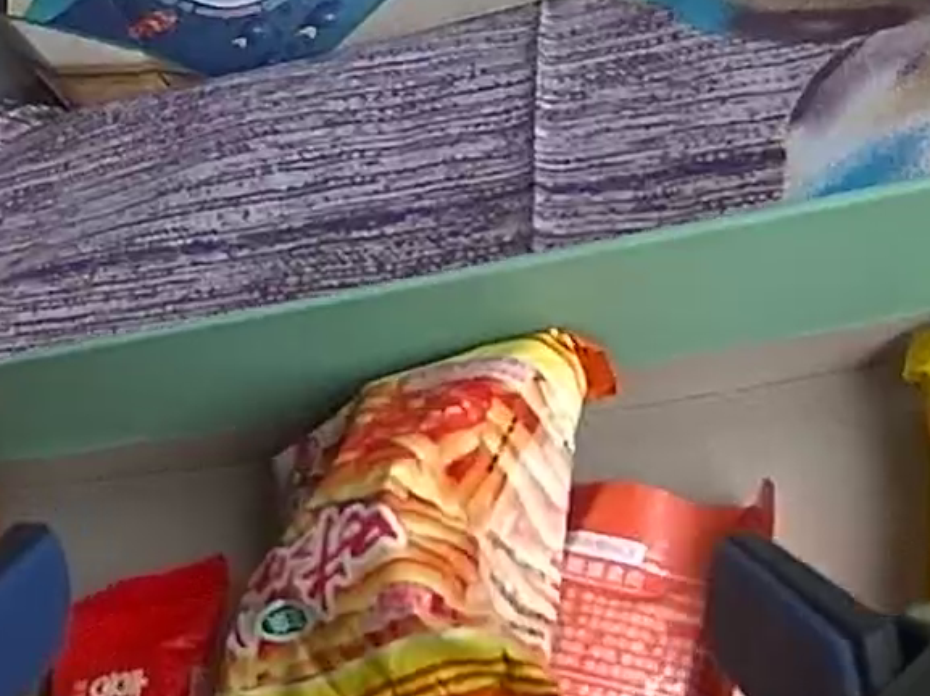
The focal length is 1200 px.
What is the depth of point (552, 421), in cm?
22.9
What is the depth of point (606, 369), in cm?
24.2
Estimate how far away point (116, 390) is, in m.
0.274
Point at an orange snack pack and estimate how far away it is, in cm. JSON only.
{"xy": [387, 654], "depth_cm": 19.2}
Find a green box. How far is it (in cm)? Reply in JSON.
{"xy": [755, 334], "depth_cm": 23.4}
